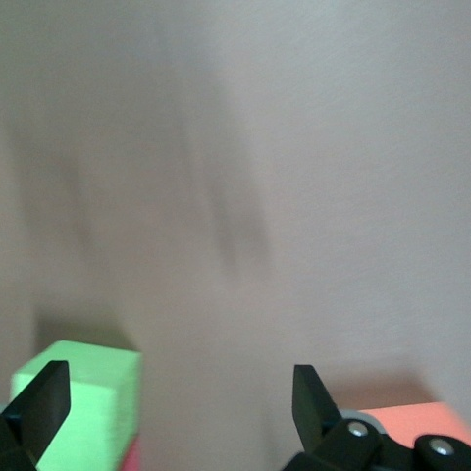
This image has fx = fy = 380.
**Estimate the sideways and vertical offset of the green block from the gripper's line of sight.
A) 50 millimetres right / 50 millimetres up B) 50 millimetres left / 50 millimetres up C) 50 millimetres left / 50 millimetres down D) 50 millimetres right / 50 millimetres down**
C)

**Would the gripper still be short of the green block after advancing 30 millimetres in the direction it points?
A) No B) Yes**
B)

